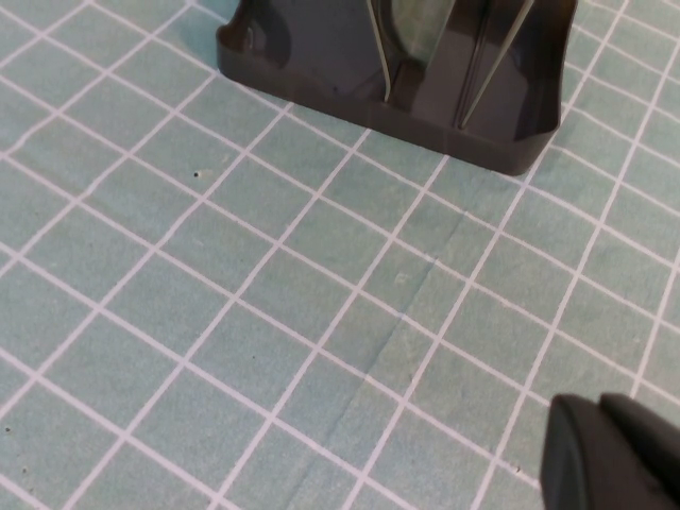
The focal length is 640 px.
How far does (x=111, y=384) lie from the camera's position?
0.935 feet

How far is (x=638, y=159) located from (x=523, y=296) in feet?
0.456

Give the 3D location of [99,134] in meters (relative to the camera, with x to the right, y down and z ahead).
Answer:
(-0.129, -0.073, 0.350)

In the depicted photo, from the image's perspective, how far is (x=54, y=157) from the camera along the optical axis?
1.110 ft

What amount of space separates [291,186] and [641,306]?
0.201 metres

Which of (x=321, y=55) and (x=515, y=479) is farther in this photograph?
(x=321, y=55)

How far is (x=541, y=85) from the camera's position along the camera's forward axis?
420 millimetres

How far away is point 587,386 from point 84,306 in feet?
0.806

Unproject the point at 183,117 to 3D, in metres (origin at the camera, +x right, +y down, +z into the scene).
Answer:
(-0.087, -0.086, 0.366)

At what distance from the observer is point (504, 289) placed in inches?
13.51

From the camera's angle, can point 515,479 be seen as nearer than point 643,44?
Yes

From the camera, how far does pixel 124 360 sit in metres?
0.291

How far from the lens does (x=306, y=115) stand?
382 millimetres

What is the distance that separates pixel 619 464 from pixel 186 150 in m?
0.305

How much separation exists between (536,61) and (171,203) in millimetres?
261

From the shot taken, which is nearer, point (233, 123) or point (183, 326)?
point (183, 326)

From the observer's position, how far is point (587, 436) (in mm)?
98

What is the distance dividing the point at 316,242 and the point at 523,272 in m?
0.114

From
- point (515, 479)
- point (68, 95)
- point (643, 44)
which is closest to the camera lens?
point (515, 479)

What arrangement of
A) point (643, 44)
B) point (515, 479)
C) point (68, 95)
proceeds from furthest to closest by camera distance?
point (643, 44) → point (68, 95) → point (515, 479)

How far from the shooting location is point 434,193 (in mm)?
368

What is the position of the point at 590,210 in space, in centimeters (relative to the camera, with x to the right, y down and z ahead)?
(14.8, -3.4, 38.1)

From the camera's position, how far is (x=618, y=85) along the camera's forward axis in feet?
1.446
